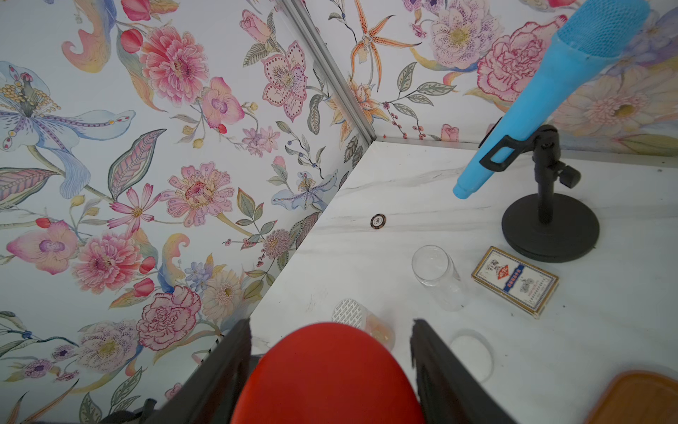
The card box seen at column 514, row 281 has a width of 59 millimetres.
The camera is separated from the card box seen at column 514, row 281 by 347 millimetres.
